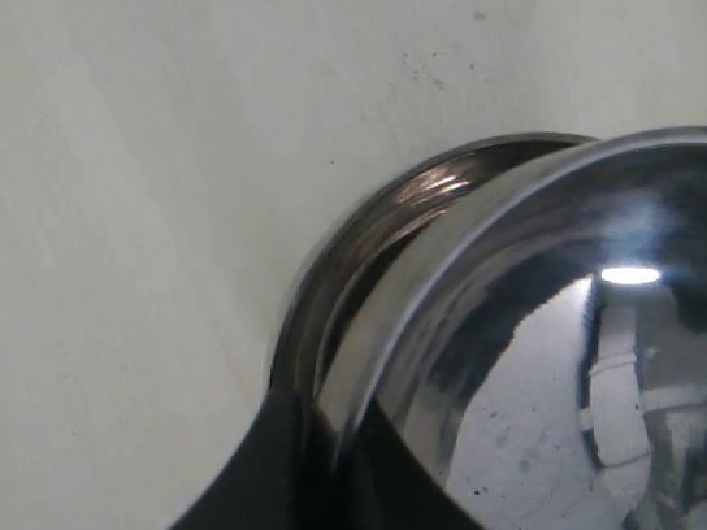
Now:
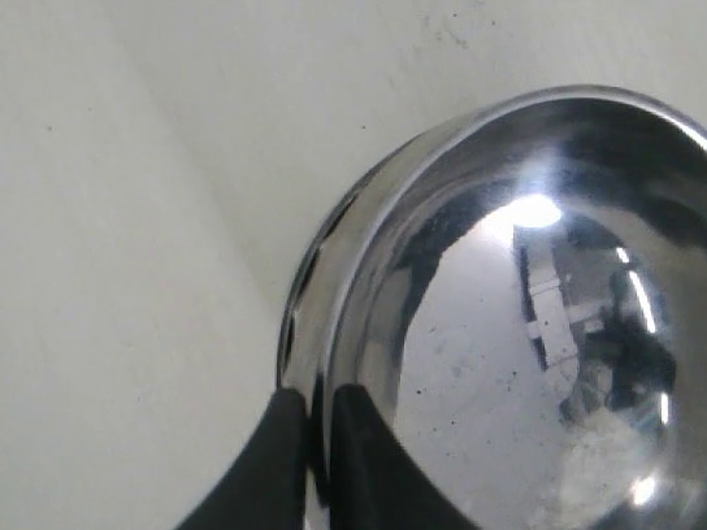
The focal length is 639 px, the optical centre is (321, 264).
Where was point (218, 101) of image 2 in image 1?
[183, 126]
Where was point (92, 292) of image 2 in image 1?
[33, 321]
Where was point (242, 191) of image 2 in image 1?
[202, 222]
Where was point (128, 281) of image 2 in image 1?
[72, 311]
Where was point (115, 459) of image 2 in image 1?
[46, 501]
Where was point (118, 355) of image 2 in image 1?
[57, 390]
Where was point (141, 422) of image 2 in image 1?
[77, 463]
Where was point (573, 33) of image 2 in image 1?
[551, 81]
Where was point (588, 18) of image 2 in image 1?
[566, 68]
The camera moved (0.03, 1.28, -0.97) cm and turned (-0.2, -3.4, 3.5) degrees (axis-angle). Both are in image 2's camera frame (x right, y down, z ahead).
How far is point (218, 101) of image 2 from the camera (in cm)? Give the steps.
In image 1: (183, 126)
Lens distortion: small
Without the rotation = (183, 126) rotated by (0.2, 3.4, -3.5) degrees = (214, 133)
Disparity in y = 133 - 101 = 32 px
Pixels from centre = 133 - 264 = -131 px
Depth = (focal length * move down - pixels from centre * move ahead) / disparity = (639 * 1.28 - (-131) * (-0.97)) / 32 = (817.92 - 127.07) / 32 = 690.85 / 32 = 21.6 cm
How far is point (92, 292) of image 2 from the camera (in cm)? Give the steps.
In image 1: (33, 321)
Lens distortion: small
Without the rotation = (33, 321) rotated by (0.2, 3.4, -3.5) degrees = (81, 333)
Disparity in y = 333 - 292 = 41 px
Pixels from centre = 333 - 264 = 69 px
Depth = (focal length * move down - pixels from centre * move ahead) / disparity = (639 * 1.28 - 69 * (-0.97)) / 41 = (817.92 - (-66.93)) / 41 = 884.85 / 41 = 21.6 cm
